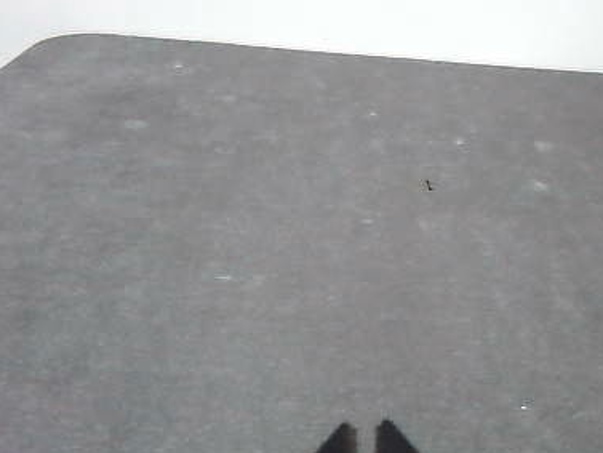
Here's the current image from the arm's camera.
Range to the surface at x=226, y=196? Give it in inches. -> Looks like 17.7 inches.
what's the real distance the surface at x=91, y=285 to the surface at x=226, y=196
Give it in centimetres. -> Around 11.4 centimetres, point to point.
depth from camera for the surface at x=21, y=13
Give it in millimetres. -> Looks like 722 millimetres.
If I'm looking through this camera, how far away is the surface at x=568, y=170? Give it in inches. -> It's 19.9 inches away.
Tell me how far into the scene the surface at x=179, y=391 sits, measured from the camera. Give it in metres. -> It's about 0.298 metres away.
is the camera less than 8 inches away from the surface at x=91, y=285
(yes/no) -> no
